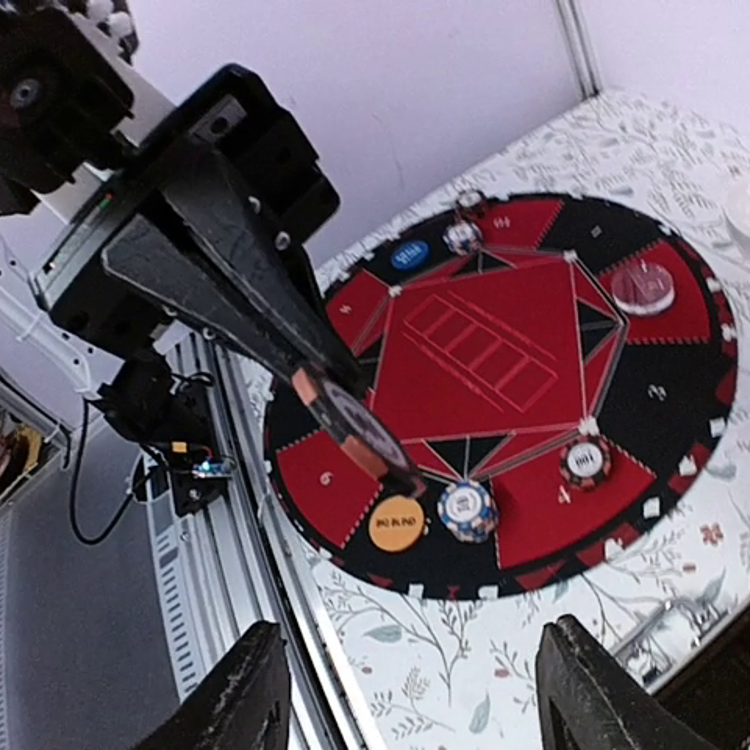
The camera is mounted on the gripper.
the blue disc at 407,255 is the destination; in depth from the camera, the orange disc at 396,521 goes farther
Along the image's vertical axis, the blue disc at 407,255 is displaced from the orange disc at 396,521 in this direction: up.
